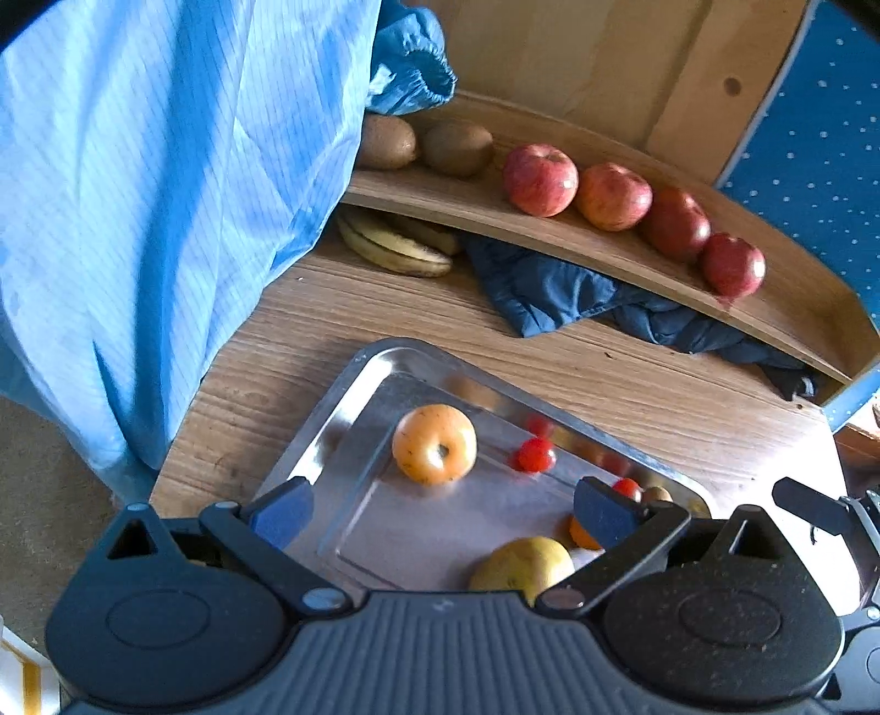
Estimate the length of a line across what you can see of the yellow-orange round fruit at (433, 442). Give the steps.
True span ≈ 4.0 cm
Opposite edges: (429, 405), (439, 484)
Apparent span = √((439 − 429)² + (484 − 405)²) = 80 px
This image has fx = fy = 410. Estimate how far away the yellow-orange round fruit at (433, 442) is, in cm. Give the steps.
Distance = focal length × true span ÷ apparent span = 410 × 4.0 ÷ 80 = 20.5 cm
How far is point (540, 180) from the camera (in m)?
0.248
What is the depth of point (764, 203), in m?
0.287
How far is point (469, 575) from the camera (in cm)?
18.8
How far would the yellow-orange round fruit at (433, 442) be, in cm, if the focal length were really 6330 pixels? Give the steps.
Distance = focal length × true span ÷ apparent span = 6330 × 4.0 ÷ 80 = 316.5 cm
